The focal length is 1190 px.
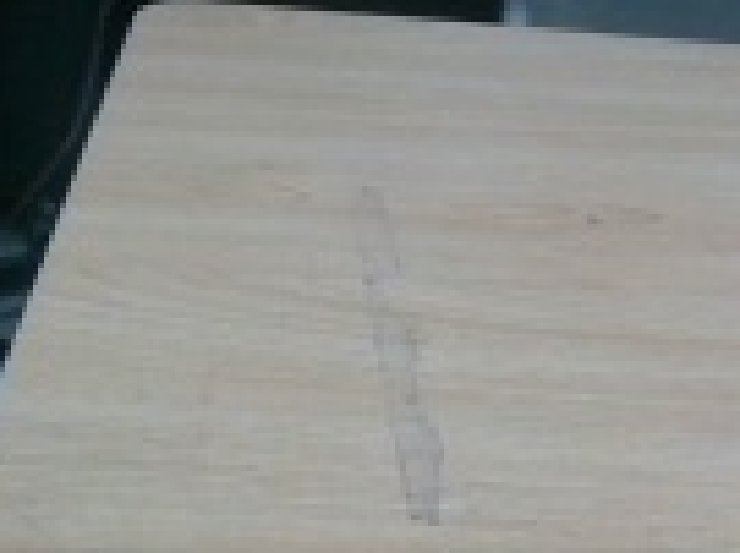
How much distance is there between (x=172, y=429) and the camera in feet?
0.763

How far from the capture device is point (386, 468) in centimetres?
22.7

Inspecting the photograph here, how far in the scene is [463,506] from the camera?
0.720 feet

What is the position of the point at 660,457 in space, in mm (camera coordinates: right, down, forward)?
(60, 37, 239)

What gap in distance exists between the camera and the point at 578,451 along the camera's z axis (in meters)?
0.238

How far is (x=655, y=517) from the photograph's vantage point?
0.222 meters

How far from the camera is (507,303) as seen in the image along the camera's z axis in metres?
0.288

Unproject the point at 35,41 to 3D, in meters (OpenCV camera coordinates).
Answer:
(-0.334, -0.234, 1.239)

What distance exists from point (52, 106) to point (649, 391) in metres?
1.102

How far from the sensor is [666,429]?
0.814 ft

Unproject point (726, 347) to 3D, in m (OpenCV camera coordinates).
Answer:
(0.085, 0.017, 0.279)

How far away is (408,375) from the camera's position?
0.257m

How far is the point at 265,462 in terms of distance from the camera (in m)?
0.226
